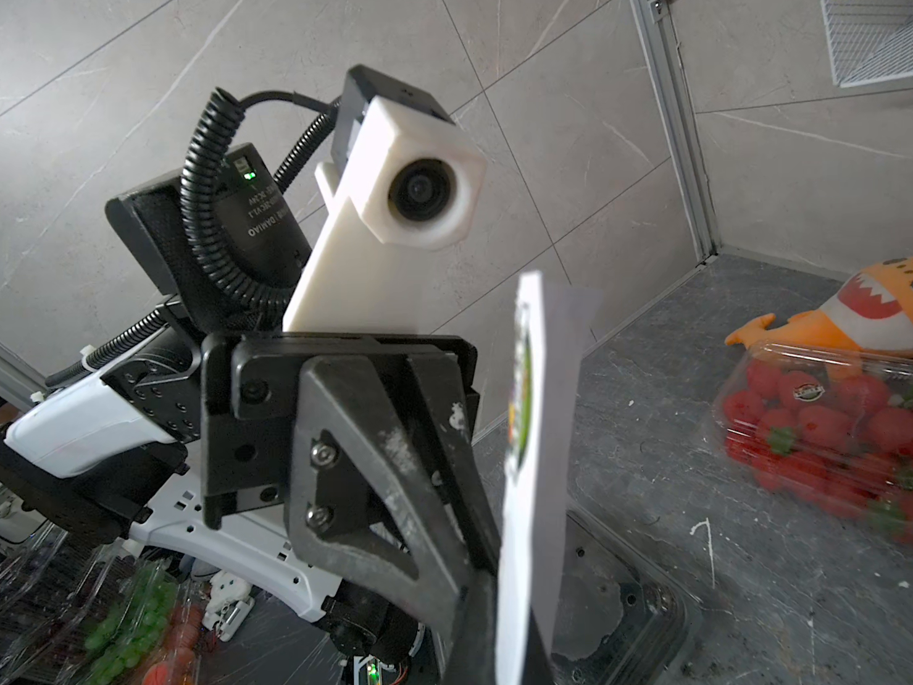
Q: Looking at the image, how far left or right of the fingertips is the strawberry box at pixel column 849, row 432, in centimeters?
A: Right by 31.2 cm.
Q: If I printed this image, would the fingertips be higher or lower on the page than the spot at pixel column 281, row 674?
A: Higher.
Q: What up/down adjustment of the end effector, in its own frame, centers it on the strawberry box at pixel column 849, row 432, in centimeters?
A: Down by 13.9 cm.
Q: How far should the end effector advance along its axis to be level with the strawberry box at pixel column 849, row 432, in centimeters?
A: Around 24.8 cm.
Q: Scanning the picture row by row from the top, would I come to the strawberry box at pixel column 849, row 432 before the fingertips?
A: Yes.
